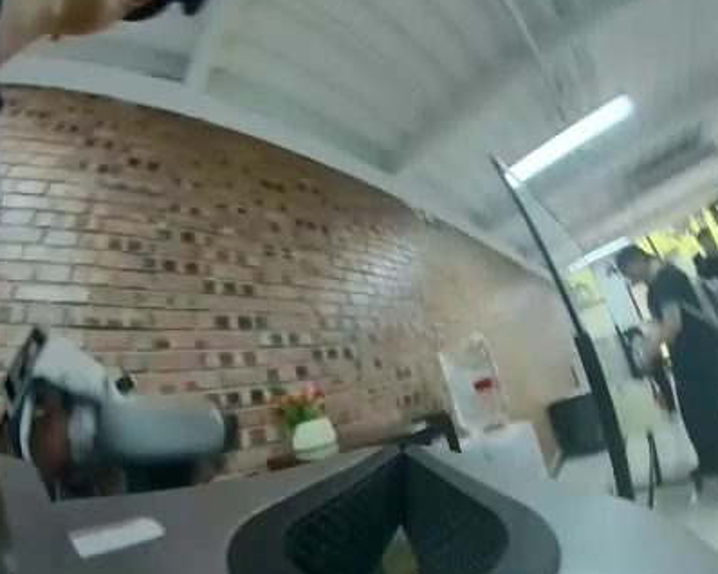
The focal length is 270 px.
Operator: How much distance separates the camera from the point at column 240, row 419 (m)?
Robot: 0.745m
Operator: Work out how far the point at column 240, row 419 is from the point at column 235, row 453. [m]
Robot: 0.101m
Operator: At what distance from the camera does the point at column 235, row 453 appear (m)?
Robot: 0.684m
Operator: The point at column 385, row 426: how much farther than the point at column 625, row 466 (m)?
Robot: 0.651m
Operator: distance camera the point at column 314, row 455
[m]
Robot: 0.681m
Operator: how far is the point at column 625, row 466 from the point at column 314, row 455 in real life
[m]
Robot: 0.793m
